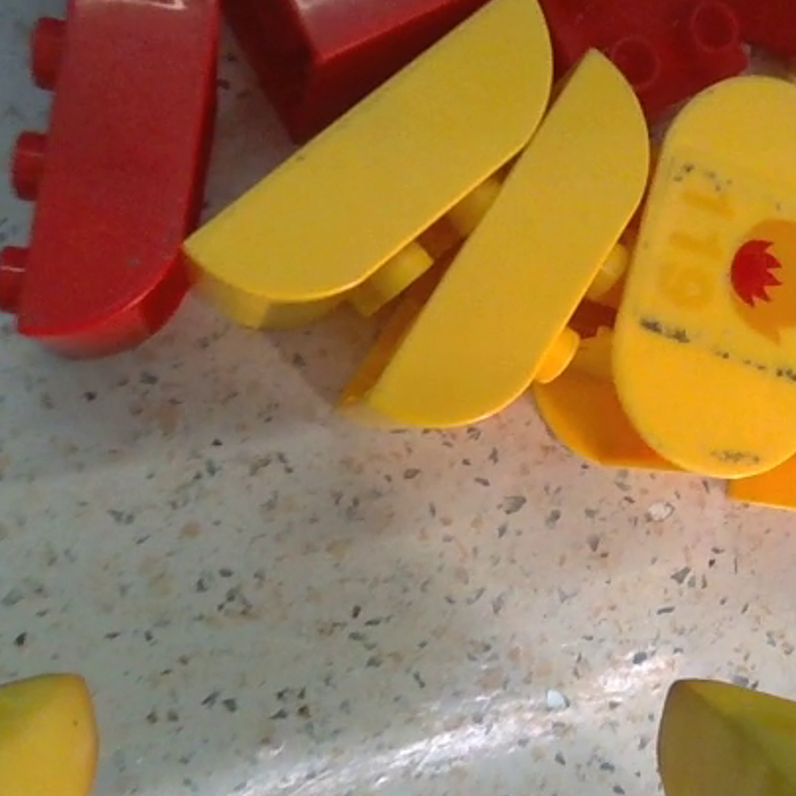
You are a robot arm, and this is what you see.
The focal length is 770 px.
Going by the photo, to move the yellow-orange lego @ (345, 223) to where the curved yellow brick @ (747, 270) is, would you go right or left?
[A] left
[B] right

[B] right

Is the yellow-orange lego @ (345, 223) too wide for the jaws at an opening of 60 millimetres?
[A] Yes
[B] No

[B] No

